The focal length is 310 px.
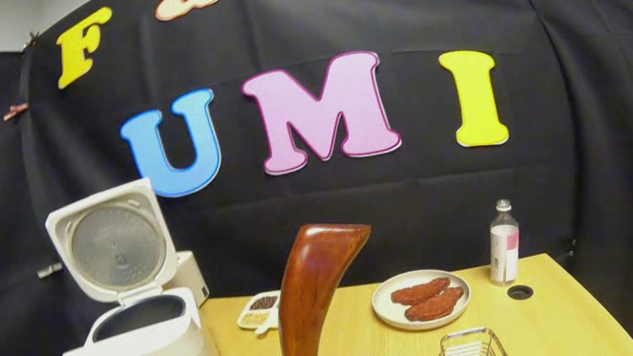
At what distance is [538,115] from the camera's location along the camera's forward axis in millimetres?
695

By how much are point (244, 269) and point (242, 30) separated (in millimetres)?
790

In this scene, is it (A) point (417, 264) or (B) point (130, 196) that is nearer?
(B) point (130, 196)

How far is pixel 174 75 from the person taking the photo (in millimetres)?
777

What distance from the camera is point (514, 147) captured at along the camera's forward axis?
2.340ft

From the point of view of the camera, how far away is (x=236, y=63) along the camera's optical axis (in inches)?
30.26

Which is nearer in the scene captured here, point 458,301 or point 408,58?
point 458,301

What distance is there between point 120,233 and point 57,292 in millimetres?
654

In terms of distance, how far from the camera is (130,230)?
19.81 inches

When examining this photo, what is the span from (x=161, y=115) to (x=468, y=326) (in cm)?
93.2

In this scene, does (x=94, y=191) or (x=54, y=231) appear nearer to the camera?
(x=54, y=231)

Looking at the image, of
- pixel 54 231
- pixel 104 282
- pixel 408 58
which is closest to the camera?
pixel 54 231

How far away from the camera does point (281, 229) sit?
31.89 inches

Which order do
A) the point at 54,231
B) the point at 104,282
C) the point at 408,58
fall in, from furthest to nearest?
the point at 408,58, the point at 104,282, the point at 54,231

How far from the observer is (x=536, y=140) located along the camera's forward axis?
2.302 feet

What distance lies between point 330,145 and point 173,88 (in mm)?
487

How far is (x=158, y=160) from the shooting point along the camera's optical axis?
795mm

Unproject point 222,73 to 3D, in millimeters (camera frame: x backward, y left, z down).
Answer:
(-775, 248, -340)

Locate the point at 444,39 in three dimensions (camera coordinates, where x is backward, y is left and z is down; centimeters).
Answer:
(-70.9, -34.7, -45.0)

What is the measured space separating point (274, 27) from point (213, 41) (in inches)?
6.98

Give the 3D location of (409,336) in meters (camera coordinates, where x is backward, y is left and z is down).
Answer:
(-0.443, -0.166, 0.301)

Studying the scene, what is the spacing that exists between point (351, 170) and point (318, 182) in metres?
0.093

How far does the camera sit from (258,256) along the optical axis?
32.52 inches
